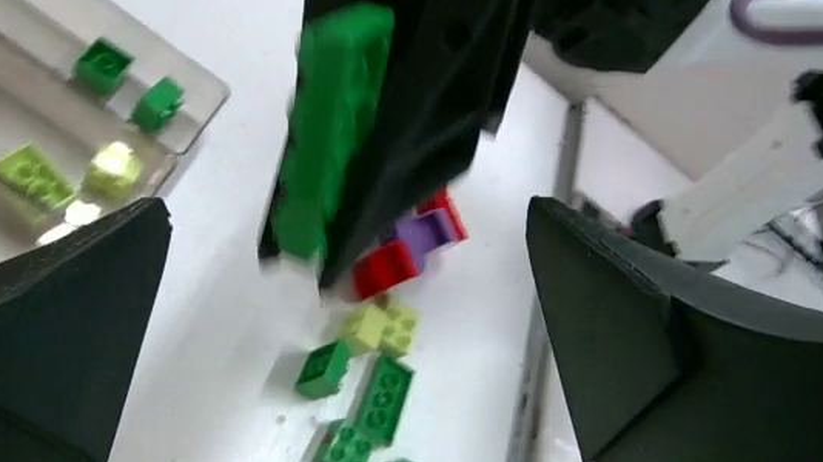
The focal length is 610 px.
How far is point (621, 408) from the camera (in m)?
0.096
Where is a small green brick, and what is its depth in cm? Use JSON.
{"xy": [347, 447], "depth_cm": 43.2}
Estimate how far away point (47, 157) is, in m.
0.426
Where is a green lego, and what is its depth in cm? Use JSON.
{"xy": [342, 54], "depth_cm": 14.3}
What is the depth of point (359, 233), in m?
0.169
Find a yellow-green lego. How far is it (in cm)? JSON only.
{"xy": [364, 328], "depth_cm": 47.1}
